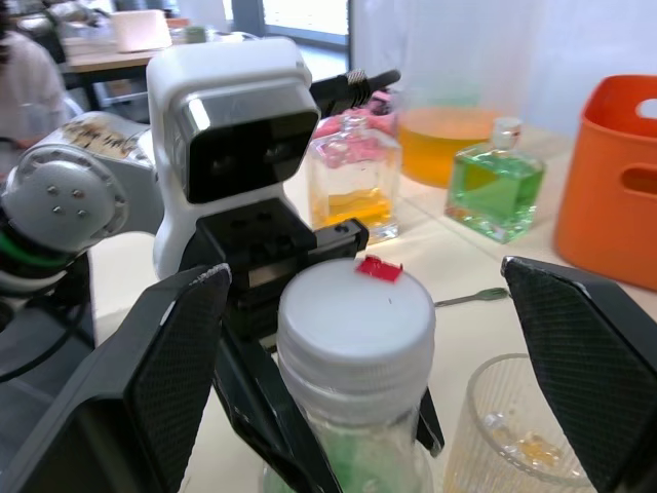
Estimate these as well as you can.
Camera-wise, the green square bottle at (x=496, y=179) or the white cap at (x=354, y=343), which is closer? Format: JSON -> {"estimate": "white cap"}
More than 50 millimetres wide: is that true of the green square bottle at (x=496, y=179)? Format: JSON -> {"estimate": true}
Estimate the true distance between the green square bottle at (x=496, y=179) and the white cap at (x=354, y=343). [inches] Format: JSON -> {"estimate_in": 15.5}
